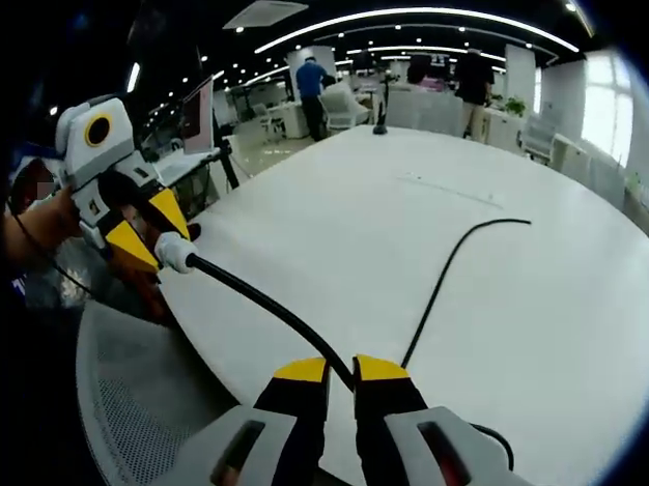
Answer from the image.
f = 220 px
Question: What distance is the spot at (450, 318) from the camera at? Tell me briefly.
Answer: The depth of the spot at (450, 318) is 23.7 cm.

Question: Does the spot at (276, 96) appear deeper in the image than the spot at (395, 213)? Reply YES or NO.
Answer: YES.

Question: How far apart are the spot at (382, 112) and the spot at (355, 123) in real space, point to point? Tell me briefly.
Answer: The distance of the spot at (382, 112) from the spot at (355, 123) is about 36.0 cm.

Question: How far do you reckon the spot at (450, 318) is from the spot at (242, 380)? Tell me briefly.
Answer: The Euclidean distance from the spot at (450, 318) to the spot at (242, 380) measures 27.6 cm.

